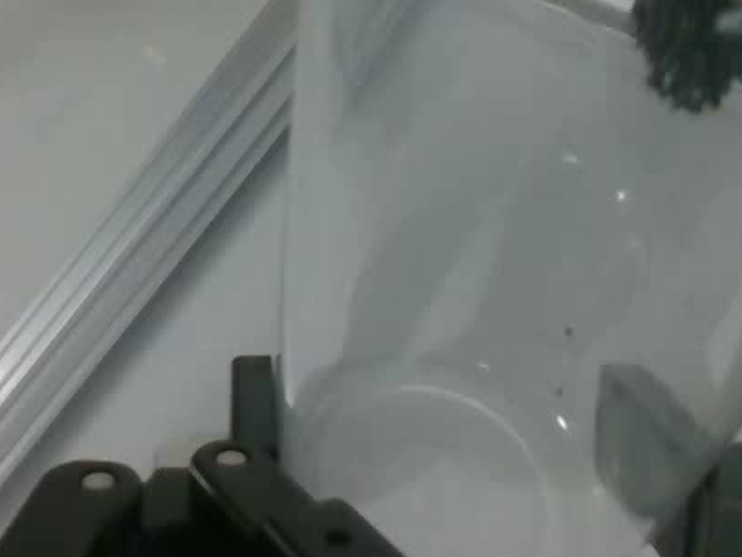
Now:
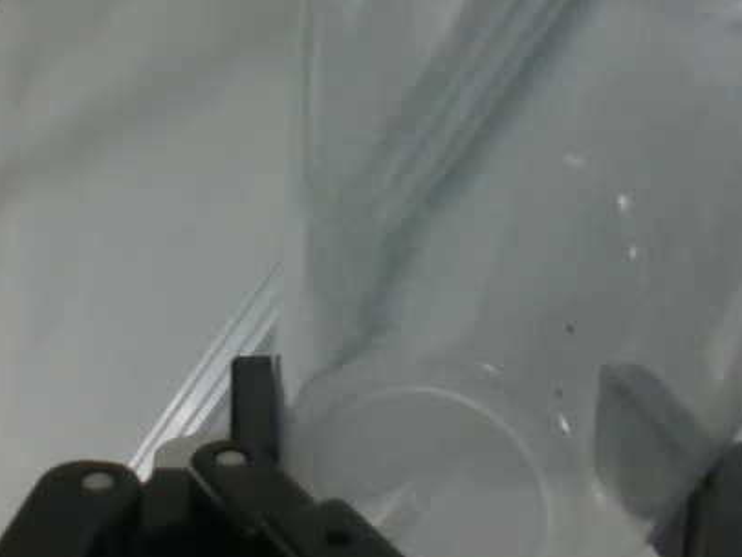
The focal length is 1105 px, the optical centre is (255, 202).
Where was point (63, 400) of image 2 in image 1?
out of view
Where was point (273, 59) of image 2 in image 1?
[98, 27]
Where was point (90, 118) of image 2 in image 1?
out of view
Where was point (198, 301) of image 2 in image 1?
[4, 276]
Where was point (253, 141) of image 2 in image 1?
[72, 112]
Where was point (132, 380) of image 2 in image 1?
out of view
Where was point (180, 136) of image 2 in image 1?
out of view
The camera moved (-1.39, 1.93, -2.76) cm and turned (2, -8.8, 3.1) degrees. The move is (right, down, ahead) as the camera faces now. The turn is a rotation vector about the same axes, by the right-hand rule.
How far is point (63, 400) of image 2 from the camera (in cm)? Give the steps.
Same point in image 1: out of view, so can't triangulate
Depth ≈ 123.9 cm
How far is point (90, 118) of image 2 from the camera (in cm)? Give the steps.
Same point in image 1: out of view, so can't triangulate
Depth ≈ 144.5 cm
